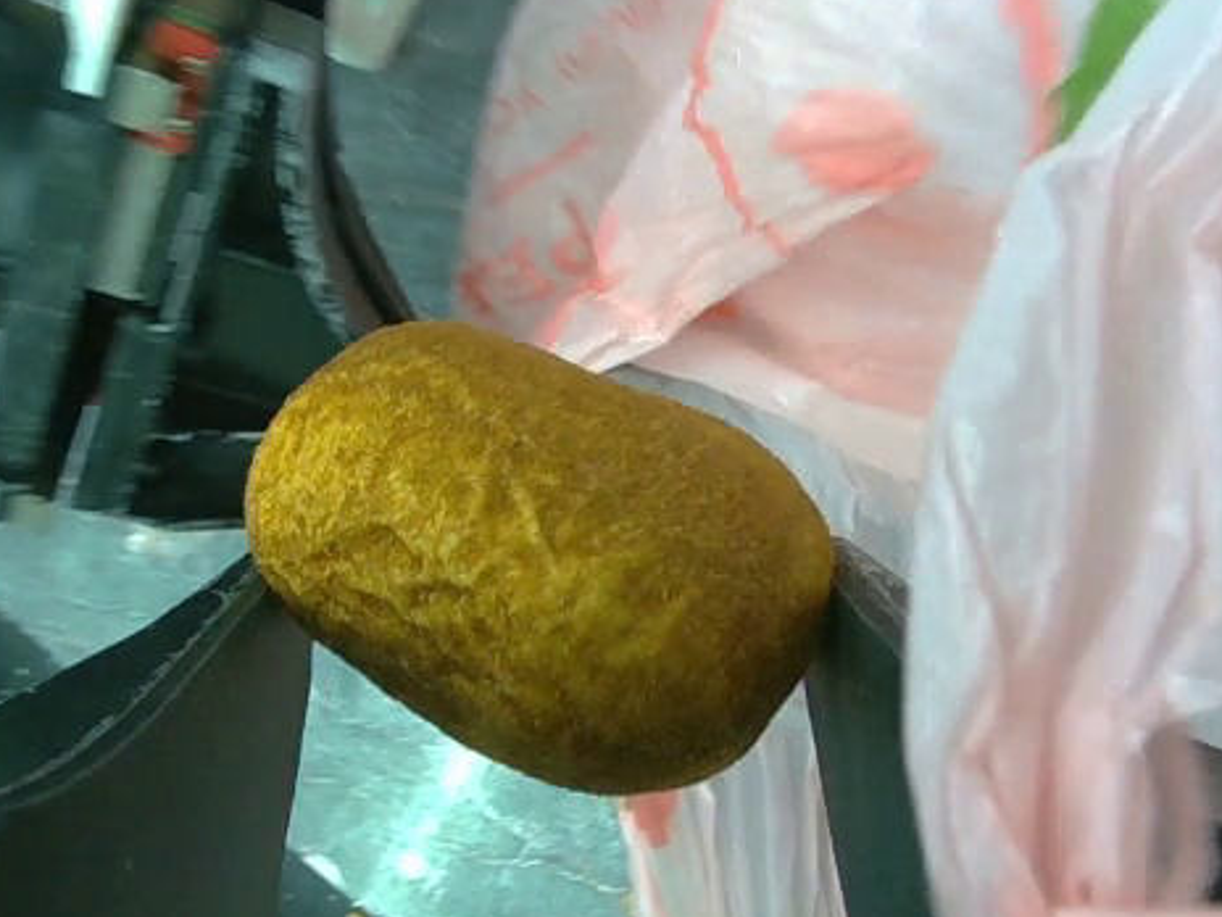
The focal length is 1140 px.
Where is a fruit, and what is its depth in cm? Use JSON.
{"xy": [541, 552], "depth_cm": 10.9}
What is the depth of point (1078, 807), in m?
0.069
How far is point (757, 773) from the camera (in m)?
0.259
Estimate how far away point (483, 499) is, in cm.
11.2
